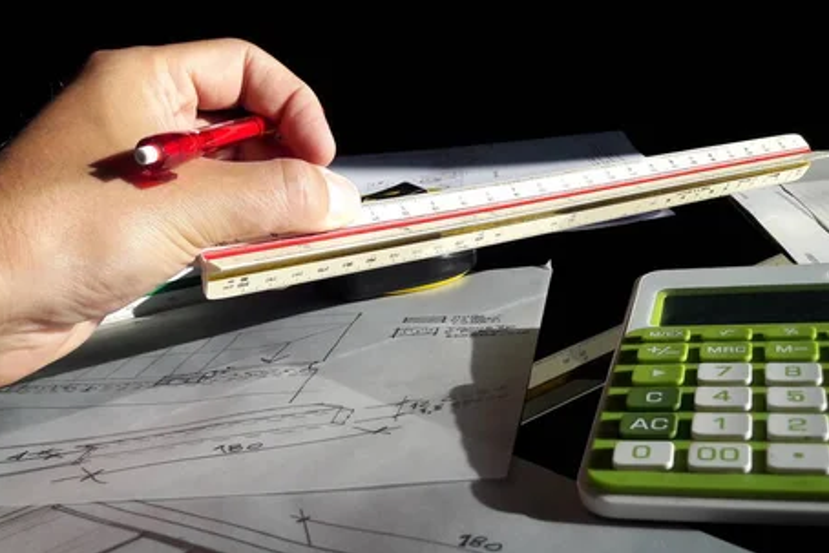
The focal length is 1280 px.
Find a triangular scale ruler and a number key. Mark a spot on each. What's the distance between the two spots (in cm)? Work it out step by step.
Triangular scale ruler: pixel (506, 212), depth ≈ 49.7 cm
Number key: pixel (798, 426), depth ≈ 34.1 cm
Difference in the image plane ≈ 10.4 cm
Depth difference = 49.7 − 34.1 = 15.6 cm
Distance = √(difference in the image plane² + depth difference²) = √(10.4² + 15.6²) = 18.7 cm
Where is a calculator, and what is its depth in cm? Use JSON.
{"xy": [808, 404], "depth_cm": 34.9}
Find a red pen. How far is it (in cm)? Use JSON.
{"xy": [194, 143], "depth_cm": 45.8}
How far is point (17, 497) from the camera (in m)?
0.39
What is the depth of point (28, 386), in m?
0.47
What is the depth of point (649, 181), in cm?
52.5
